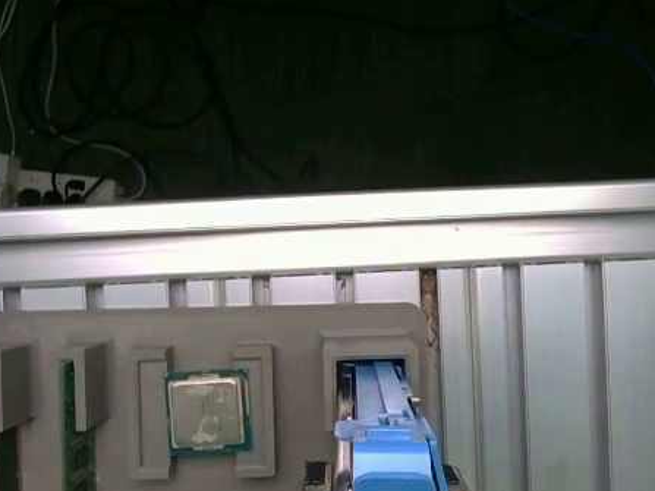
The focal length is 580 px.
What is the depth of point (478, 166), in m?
1.112
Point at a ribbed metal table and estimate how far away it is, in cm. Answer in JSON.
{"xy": [619, 389], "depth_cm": 28.0}
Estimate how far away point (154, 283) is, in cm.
27.5
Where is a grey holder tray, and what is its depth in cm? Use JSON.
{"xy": [49, 334], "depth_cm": 26.6}
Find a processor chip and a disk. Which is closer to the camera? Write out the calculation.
Processor chip: at (205, 411), depth ≈ 25.6 cm
Disk: at (372, 389), depth ≈ 19.6 cm
Depths: 19.6 < 25.6
Answer: disk
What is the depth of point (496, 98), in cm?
111.2
